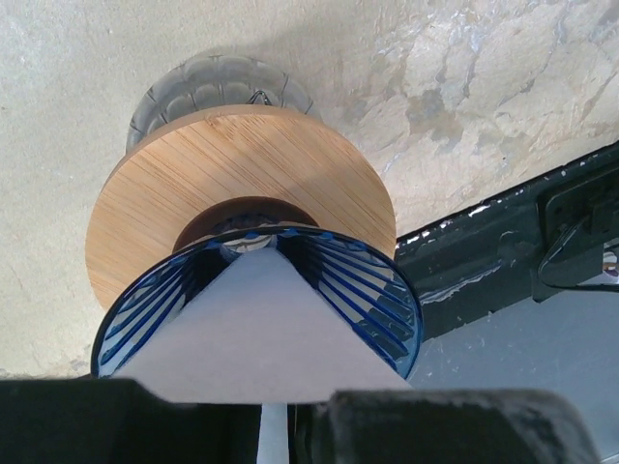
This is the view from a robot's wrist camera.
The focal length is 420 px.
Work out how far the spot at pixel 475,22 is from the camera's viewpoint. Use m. Maybe 0.237 m.
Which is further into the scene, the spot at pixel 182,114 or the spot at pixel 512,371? That would be the spot at pixel 512,371.
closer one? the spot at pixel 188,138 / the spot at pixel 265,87 The spot at pixel 188,138 sits closer.
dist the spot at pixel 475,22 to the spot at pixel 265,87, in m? It comes to 0.125 m.
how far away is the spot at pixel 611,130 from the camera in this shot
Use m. About 0.298 m from the camera.
